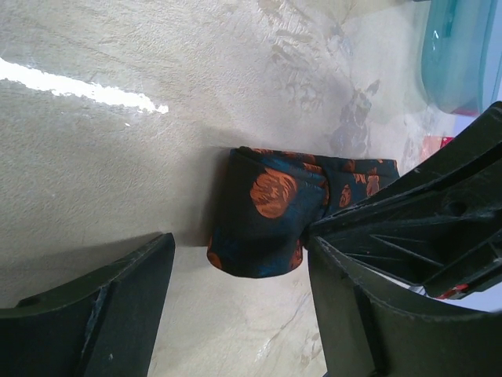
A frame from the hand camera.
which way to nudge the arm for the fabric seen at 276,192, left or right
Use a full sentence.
For alignment with the fabric seen at 276,192, the direction of travel is right.
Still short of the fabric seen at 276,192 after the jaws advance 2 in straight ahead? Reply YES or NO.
NO
